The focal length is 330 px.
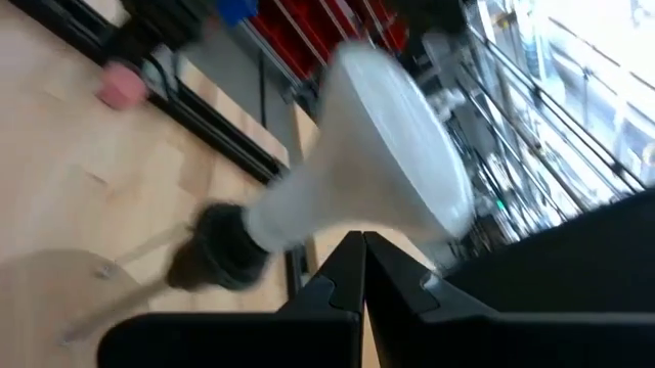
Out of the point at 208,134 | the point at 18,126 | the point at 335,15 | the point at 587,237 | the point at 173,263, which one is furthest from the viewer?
the point at 335,15

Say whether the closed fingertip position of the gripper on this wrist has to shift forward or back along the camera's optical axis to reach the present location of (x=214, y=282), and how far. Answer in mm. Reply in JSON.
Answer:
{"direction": "forward", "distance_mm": 61}

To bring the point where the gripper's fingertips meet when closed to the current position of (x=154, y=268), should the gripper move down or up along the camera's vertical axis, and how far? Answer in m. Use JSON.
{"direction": "down", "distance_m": 0.074}

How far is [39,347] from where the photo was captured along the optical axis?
0.231 metres

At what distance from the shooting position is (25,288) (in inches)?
9.36

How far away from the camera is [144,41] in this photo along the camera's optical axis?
433 millimetres

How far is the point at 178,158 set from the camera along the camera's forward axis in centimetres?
47.6

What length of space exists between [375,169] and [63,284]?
0.280 meters

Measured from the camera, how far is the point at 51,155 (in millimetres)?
324

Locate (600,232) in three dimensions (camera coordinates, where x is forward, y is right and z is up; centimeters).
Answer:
(100.4, 83.1, -14.7)

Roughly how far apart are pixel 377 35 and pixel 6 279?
3.539 m

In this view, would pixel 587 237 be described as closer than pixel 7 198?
No

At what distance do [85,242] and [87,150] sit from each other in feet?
0.358

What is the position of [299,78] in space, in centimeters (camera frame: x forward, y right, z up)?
(332.4, -30.6, 107.4)

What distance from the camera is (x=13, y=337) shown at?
0.726ft

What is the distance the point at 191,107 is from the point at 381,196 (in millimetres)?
502

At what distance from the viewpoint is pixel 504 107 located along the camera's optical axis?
4.591m

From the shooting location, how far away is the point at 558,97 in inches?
168.31

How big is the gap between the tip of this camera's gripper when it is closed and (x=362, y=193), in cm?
2.7

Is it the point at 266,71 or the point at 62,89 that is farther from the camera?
the point at 266,71

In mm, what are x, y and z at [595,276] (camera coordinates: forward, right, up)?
(956, 777, -269)

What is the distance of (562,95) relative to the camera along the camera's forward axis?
13.996ft

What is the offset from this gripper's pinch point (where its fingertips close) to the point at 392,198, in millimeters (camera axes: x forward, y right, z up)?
(15, 13, 13)

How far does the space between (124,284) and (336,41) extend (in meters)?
3.205

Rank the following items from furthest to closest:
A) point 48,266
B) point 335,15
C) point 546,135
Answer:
point 546,135 → point 335,15 → point 48,266

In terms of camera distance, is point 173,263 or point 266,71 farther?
point 266,71

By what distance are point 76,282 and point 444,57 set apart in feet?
16.531
